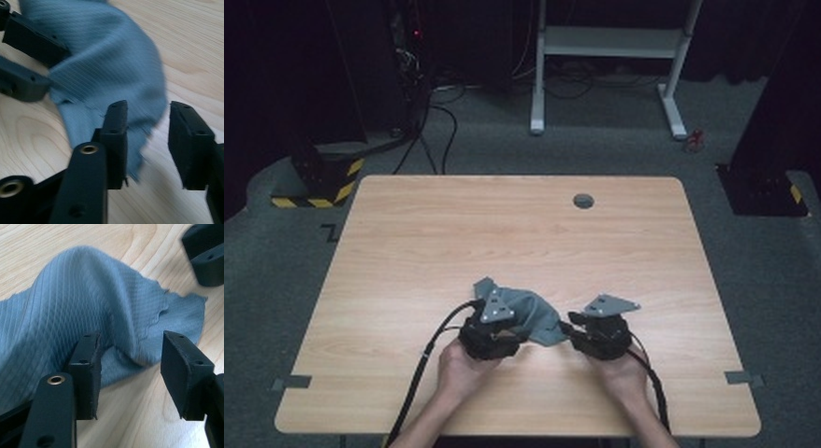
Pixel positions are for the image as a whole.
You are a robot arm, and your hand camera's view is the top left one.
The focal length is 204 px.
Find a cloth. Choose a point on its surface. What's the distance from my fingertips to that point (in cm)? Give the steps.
Where the fingertips would meet: at (148, 123), depth: about 11.2 cm
Cloth: at (107, 56), depth: about 14.1 cm
Ahead = object depth - fingertip depth = 14.1 - 11.2 = 2.9 cm
Right of the fingertips: about -2.6 cm
Down from the fingertips: about -4.5 cm
Distance = sqrt(ahead^2 + right^2 + down^2) = sqrt(2.9^2 + (-2.6)^2 + (-4.5)^2) = 6.0 cm
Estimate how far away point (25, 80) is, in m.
0.115
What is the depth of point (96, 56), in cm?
13.9
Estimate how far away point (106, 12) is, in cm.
14.4
